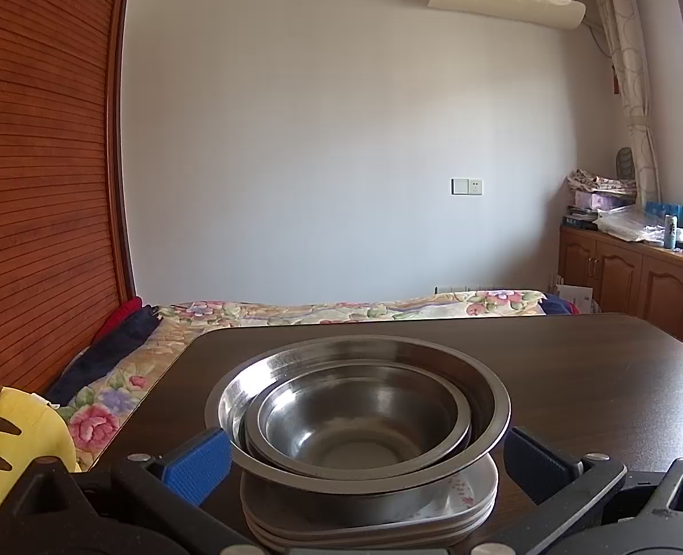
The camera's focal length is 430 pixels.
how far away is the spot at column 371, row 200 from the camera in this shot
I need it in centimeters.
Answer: 223.4 centimeters
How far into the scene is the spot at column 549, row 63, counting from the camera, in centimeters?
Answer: 205.8 centimeters
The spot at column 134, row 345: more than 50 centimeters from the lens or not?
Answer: yes
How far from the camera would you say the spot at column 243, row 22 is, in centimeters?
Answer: 201.9 centimeters
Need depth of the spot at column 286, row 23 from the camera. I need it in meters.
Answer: 2.028 meters
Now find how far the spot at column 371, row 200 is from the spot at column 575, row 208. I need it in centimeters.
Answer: 114.6 centimeters
